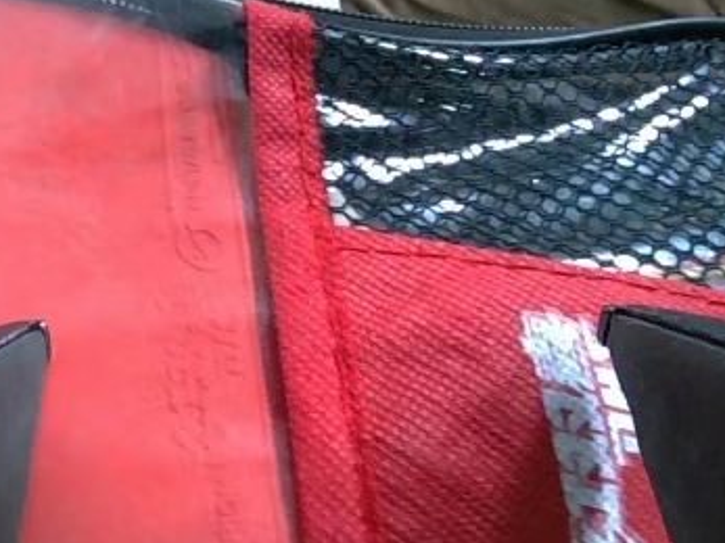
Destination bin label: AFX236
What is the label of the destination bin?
The destination bin label is AFX236.
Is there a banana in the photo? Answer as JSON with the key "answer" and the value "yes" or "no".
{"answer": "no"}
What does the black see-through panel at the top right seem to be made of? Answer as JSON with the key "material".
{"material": "mesh netting"}
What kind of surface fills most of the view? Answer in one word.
Fabric
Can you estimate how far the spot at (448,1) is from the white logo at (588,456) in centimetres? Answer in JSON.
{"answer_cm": 57}
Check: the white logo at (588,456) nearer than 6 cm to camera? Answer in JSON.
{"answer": false}
